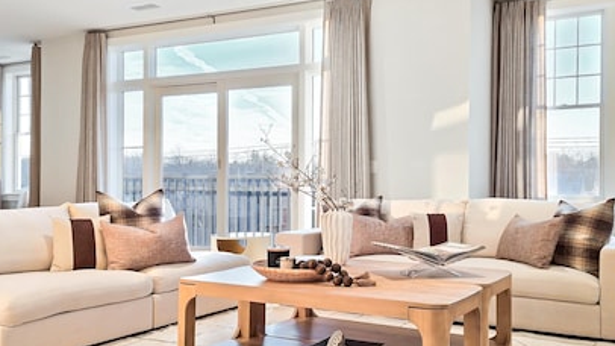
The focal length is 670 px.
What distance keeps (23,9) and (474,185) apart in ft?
15.5

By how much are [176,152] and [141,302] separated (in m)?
3.72

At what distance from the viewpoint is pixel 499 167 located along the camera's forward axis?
5996 mm

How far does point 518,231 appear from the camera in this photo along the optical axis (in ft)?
13.9

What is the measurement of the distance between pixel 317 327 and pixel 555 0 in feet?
12.7

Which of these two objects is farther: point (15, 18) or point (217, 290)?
point (15, 18)

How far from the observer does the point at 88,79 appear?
759cm

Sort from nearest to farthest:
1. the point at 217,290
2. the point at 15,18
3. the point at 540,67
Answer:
the point at 217,290 < the point at 540,67 < the point at 15,18

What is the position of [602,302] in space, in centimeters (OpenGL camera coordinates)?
(168, -74, -375)

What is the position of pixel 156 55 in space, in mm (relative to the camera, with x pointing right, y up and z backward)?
(-1688, 1315, -7563)

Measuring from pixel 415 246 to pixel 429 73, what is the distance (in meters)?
1.74

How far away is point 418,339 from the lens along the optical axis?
11.1 ft

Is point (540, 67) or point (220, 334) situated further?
point (540, 67)

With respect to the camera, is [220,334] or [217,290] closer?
[217,290]

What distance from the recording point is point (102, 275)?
12.3 feet

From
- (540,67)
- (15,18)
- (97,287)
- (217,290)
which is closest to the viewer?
(217,290)

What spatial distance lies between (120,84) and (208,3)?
1834 millimetres

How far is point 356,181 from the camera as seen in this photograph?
233 inches

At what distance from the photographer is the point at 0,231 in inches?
150

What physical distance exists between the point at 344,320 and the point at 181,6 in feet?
13.2

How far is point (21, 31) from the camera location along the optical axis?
7.64 metres

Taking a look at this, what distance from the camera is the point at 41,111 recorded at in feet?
26.5

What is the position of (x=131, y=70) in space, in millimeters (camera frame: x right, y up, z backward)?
(-2023, 1172, -7745)
